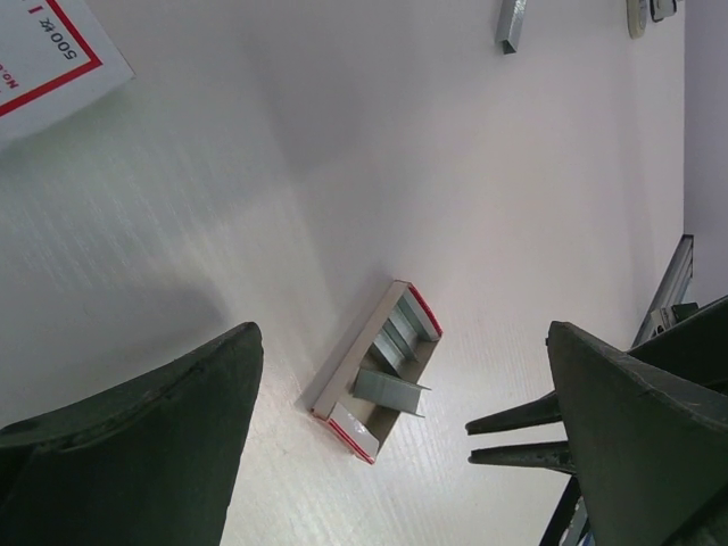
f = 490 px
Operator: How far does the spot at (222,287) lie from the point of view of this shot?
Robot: 15.6 centimetres
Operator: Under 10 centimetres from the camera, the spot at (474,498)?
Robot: no
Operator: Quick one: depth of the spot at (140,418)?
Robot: 8.6 centimetres
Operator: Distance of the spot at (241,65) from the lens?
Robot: 15.4 centimetres
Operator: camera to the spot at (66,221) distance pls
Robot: 12.5 centimetres
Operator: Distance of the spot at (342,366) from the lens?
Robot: 19.6 centimetres
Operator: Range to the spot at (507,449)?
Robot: 17.8 centimetres
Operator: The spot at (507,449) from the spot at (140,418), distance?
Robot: 13.6 centimetres
